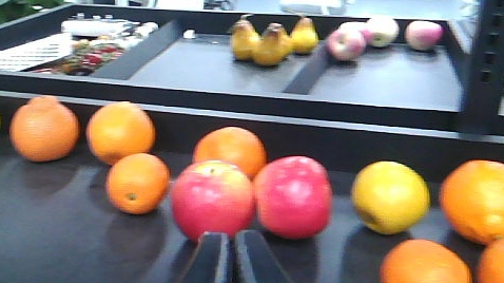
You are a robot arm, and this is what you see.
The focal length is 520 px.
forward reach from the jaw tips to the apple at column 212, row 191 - 39.8 centimetres
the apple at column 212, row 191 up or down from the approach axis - down
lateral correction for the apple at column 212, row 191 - left
